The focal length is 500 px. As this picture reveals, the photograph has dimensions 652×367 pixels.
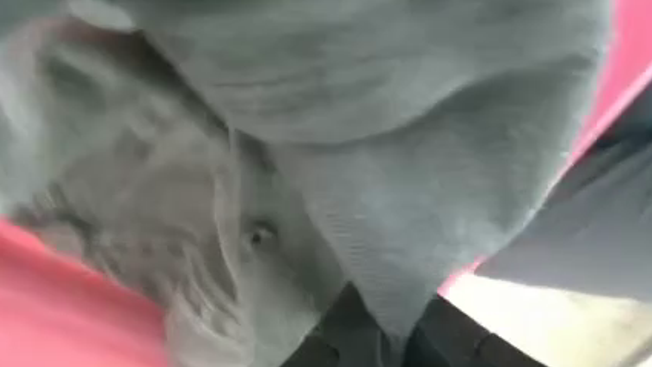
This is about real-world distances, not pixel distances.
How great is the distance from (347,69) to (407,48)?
0.01 metres

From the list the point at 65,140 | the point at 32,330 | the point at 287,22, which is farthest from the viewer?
the point at 32,330

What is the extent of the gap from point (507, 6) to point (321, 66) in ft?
0.10

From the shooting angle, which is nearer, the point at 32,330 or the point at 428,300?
the point at 428,300

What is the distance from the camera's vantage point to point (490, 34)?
8.2 centimetres

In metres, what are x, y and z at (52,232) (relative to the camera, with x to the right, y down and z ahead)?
(-0.109, 0.020, 0.198)

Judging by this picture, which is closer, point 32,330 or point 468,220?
point 468,220

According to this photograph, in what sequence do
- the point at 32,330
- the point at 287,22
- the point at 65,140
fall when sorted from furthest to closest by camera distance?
the point at 32,330 > the point at 65,140 > the point at 287,22

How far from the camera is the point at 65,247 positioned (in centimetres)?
20.2

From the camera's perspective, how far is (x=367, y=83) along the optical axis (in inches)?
3.26

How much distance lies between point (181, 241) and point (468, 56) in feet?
0.50

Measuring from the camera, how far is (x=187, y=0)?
3.07 inches

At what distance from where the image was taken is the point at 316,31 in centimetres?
8.0

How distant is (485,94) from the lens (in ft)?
0.28

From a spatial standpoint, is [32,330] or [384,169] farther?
[32,330]

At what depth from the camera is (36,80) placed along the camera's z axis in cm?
12.5

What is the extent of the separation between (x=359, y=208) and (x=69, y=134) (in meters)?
0.09

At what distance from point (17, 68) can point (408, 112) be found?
0.327 ft

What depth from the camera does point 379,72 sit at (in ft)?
0.27

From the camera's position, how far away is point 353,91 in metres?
0.08

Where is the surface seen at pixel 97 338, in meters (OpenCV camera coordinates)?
(-0.096, 0.065, 0.206)

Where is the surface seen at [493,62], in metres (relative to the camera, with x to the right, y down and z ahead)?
(0.028, -0.020, 0.084)

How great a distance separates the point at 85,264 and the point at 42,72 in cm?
10.9
